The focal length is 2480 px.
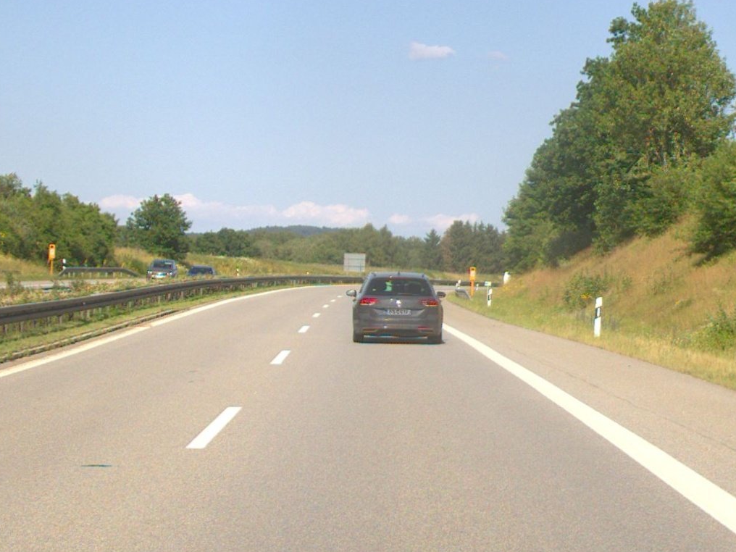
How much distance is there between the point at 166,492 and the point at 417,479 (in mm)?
1962

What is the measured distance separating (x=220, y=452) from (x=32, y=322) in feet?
88.3

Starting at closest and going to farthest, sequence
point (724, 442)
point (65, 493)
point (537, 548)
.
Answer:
point (537, 548) < point (65, 493) < point (724, 442)

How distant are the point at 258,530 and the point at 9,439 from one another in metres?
7.43

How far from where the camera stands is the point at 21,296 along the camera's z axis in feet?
137

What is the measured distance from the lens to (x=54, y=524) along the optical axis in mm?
14442

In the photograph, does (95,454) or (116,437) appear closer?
(95,454)

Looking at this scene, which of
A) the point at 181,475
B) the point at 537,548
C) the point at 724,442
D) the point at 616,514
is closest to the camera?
the point at 537,548

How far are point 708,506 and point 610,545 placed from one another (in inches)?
86.6

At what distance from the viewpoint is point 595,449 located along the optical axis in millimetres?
20384

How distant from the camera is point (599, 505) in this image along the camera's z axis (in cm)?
1564

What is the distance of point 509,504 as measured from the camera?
51.6ft

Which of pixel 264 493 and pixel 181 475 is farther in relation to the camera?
pixel 181 475

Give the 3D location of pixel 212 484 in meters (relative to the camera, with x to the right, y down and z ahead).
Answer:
(-1.06, 1.42, 17.06)

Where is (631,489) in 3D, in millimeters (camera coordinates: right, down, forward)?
(1790, 1439, 16811)

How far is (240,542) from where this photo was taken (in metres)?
13.6

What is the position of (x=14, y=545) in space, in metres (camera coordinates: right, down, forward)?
(-1.90, 1.44, 13.35)

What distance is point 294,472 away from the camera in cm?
1810

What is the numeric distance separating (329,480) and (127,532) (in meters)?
3.53

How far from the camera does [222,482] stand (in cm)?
1720

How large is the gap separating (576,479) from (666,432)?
529cm

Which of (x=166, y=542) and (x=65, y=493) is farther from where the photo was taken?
(x=65, y=493)

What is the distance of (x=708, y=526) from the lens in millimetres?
14438
